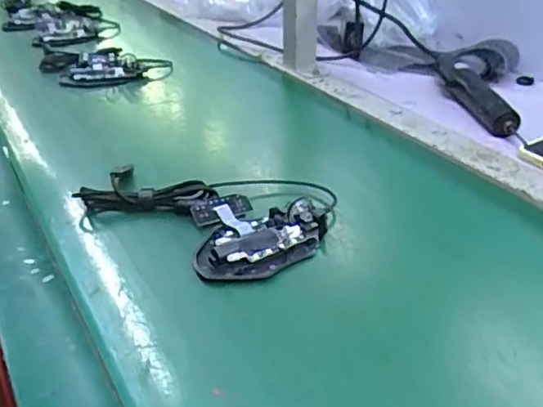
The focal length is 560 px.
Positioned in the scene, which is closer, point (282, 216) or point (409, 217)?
point (282, 216)

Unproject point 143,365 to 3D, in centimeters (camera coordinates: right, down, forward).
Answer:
(-8.0, 10.2, 35.0)

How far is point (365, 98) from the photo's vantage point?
2.376ft

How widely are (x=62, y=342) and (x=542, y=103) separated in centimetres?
64.1

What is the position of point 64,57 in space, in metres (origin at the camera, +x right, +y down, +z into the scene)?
(-0.321, -0.226, 0.864)

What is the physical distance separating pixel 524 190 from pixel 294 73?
390 millimetres

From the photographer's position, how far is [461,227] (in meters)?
0.577

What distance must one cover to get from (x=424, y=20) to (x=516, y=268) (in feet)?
1.647

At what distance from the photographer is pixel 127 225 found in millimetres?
487

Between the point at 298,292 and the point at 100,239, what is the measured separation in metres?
0.176

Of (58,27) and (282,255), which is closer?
(282,255)

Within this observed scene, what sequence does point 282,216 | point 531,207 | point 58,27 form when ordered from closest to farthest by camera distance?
1. point 282,216
2. point 531,207
3. point 58,27

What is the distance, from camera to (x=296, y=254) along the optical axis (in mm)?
440

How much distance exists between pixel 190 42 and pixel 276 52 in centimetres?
24.9

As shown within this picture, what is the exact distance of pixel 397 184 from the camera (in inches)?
27.47

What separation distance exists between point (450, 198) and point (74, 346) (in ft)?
1.331

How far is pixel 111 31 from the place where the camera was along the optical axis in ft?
3.239

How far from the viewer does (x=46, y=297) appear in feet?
1.320

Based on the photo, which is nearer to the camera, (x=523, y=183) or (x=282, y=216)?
(x=282, y=216)

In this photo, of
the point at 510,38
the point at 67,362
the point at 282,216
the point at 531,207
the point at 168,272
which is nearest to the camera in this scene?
the point at 67,362

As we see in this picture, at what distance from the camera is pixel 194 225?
47.4cm

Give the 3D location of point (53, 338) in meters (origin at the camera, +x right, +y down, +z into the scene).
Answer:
(-0.144, 0.089, 0.368)

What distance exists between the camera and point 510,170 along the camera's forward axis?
0.561m
